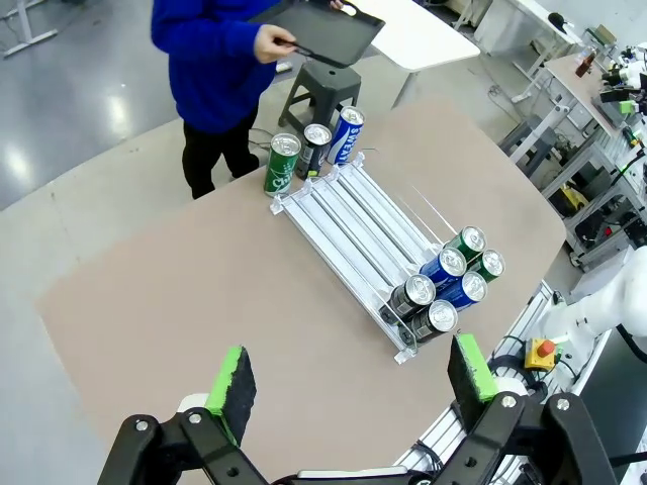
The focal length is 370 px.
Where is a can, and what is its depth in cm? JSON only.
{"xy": [286, 146], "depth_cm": 60.9}
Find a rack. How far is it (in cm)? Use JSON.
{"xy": [367, 239], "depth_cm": 71.2}
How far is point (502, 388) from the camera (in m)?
0.098
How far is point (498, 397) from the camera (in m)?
0.092
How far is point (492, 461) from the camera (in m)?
0.070
